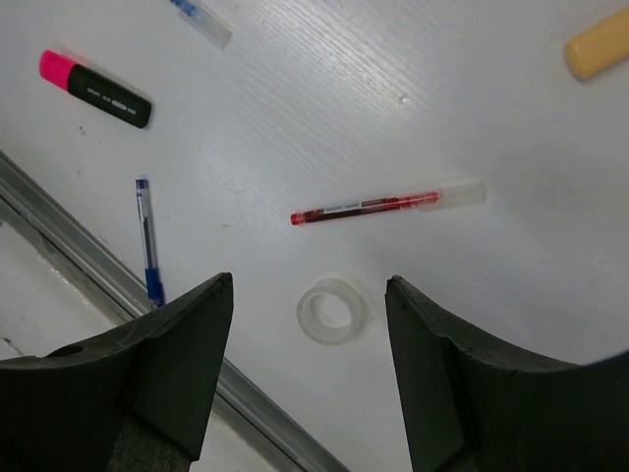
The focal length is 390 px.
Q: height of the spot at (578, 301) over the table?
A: Its height is 0 inches.
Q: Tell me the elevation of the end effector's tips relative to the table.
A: I'd estimate 6 inches.
